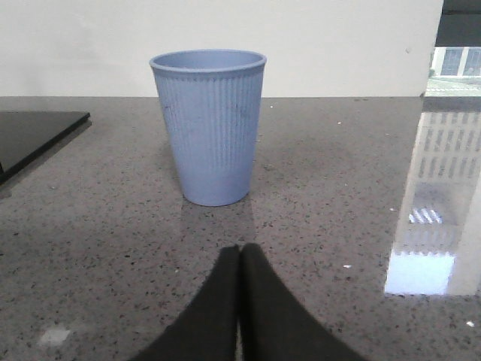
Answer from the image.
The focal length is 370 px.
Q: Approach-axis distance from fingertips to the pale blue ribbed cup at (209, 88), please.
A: Around 13.7 cm
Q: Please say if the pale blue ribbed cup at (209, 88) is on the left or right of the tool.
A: Left
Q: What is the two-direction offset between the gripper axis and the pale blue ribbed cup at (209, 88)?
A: Left 2.0 cm, up 3.9 cm
